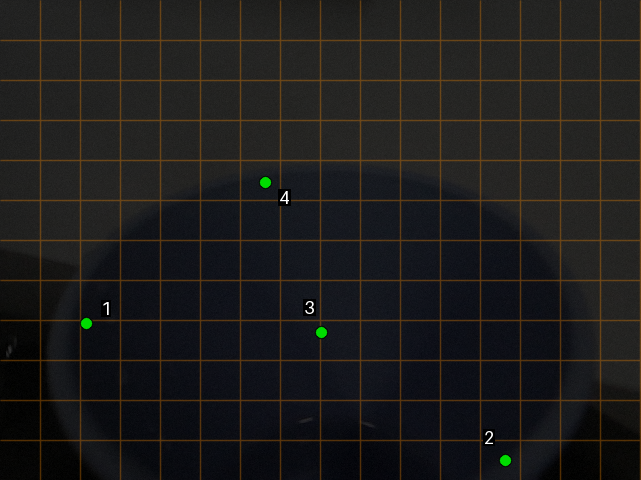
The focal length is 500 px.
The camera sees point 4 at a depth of 5.1 inches.
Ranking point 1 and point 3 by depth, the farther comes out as point 3.
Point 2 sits 2.6 inches from the camera.
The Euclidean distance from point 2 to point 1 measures 2.7 inches.
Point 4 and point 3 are 1.7 inches apart.
